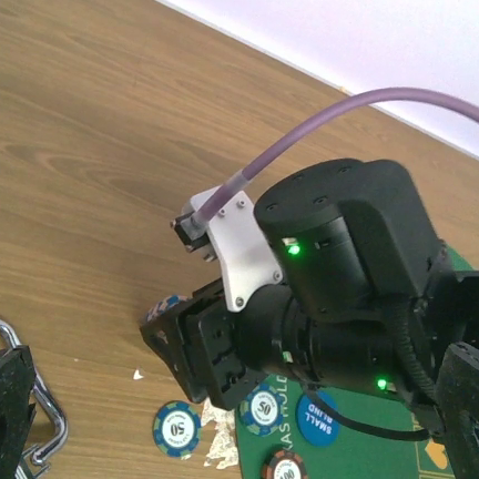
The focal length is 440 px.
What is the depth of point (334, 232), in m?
0.180
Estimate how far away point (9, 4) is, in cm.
45.0
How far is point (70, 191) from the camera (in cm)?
39.1
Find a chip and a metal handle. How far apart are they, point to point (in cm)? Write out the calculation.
Chip: at (176, 426), depth ≈ 34.2 cm
Metal handle: at (38, 454), depth ≈ 27.5 cm
Difference in the image plane ≈ 8.2 cm
Depth difference = 34.2 − 27.5 = 6.7 cm
Straight-line distance = √(difference in the image plane² + depth difference²) = √(8.2² + 6.7²) = 10.6 cm
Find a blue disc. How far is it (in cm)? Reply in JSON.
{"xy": [318, 428], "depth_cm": 39.5}
